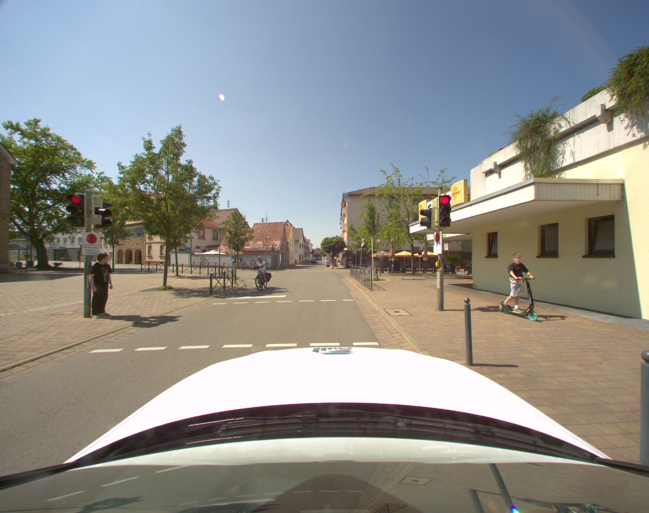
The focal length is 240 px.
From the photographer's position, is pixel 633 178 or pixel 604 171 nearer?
pixel 633 178

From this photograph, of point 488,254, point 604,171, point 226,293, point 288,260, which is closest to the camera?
point 604,171

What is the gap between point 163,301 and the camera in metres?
8.66

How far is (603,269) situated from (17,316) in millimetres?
14950

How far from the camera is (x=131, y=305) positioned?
805 centimetres

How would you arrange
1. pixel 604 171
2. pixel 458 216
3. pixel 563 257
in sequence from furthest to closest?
pixel 458 216 → pixel 563 257 → pixel 604 171

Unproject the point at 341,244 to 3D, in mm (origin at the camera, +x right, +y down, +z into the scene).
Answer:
(1969, -1703, 37885)

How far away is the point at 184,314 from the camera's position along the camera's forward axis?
6933 millimetres

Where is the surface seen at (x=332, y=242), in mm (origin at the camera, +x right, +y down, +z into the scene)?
(556, -1998, 37845)

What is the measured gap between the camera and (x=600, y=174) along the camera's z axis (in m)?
6.02

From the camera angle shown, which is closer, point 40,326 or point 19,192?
point 40,326

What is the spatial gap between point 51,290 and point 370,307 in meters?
14.9

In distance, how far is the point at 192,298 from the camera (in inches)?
372

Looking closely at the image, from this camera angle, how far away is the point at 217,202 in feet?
43.3

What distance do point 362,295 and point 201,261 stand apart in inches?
1347

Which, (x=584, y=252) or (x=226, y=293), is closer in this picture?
(x=584, y=252)

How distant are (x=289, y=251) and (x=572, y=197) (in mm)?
41349

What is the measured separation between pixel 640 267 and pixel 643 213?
44.7 inches

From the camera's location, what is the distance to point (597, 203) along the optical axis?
239 inches

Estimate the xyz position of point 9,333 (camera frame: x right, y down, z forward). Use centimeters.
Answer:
(-652, 159, 495)

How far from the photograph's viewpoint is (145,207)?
11.4 metres

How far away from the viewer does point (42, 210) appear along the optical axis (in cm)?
2912

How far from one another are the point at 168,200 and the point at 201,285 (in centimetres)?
529
